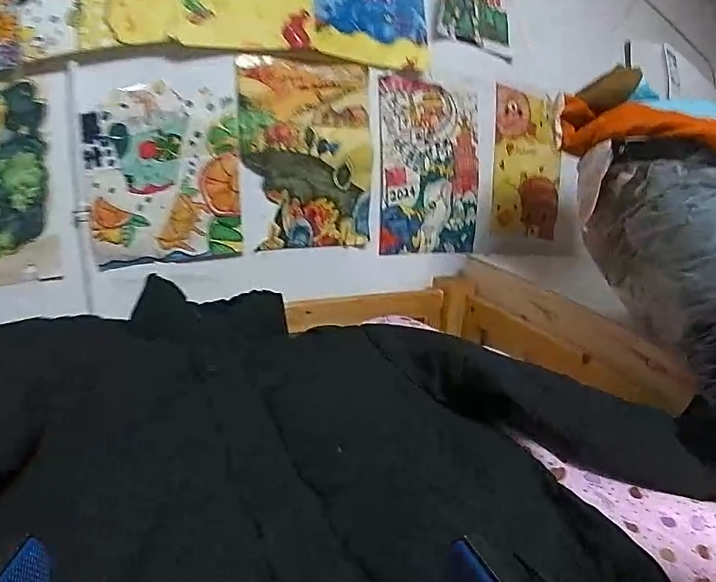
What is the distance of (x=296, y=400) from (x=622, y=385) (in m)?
0.514

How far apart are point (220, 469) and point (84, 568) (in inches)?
6.27

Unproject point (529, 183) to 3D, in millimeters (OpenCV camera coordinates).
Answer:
(435, -283, 1124)

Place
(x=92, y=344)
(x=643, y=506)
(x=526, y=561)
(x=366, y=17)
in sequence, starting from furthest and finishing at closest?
(x=366, y=17) > (x=92, y=344) > (x=643, y=506) > (x=526, y=561)

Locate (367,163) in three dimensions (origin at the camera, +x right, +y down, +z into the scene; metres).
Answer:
(0.026, -0.247, 0.898)

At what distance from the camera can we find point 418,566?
0.303 meters

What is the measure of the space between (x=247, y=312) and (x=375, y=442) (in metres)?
0.309

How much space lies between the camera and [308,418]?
48.9 centimetres

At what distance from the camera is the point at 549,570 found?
0.319 metres

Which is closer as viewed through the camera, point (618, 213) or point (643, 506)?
point (643, 506)

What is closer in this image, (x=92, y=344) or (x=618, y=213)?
(x=92, y=344)

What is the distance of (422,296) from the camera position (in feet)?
3.160

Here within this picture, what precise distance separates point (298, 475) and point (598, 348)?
564 millimetres

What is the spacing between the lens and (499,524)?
361mm

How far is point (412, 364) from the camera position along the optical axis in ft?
2.029

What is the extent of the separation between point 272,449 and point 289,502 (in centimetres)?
7.9

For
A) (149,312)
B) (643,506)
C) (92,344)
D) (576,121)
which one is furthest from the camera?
(576,121)

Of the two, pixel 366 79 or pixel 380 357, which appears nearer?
pixel 380 357

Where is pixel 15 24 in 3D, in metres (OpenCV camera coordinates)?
(-0.478, -0.466, 0.521)

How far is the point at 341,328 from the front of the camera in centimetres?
70.7

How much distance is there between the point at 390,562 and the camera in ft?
1.004

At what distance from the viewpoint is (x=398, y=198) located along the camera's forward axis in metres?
0.952

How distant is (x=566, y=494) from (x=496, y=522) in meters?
0.084
